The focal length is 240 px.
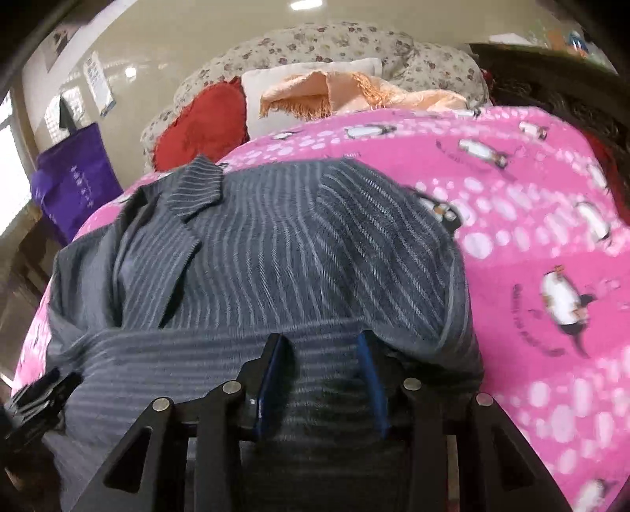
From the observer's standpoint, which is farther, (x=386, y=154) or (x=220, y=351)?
(x=386, y=154)

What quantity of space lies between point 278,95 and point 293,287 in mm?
551

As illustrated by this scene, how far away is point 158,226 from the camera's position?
164mm

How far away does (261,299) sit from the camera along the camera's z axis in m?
0.121

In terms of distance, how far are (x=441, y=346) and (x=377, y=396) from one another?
0.118 feet

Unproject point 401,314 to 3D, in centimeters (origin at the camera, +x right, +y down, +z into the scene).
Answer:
(3.8, 1.6, 10.4)

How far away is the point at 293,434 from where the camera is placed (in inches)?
2.73

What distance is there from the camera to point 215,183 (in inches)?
7.45

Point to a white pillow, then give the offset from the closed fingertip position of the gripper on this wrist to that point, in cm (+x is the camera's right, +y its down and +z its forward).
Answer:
[256, 87], offset (-17.5, -57.7, 38.9)

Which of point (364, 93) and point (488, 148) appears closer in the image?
point (488, 148)

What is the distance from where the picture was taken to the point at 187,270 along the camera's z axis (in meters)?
0.137

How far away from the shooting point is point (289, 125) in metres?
0.510

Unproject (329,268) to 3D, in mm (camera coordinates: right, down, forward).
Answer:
(6, -4, 114)

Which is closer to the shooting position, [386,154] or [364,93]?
[386,154]

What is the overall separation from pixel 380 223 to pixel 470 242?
53 mm

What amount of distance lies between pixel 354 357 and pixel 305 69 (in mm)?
707

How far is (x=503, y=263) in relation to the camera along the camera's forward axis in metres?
0.103

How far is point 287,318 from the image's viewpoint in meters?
0.114
